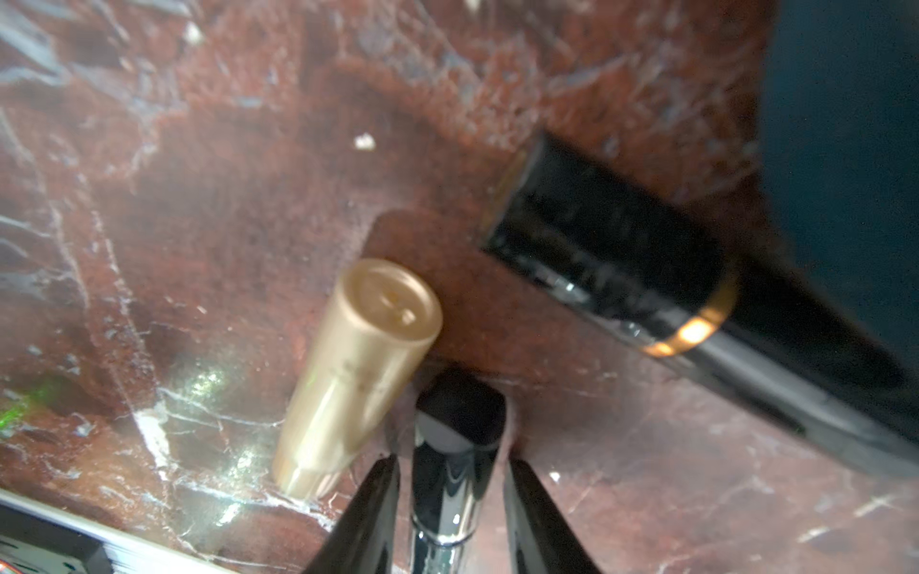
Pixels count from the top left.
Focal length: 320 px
Under 0.052 m from my fingertips to the black-capped lipstick @ <460, 422>? Answer: yes
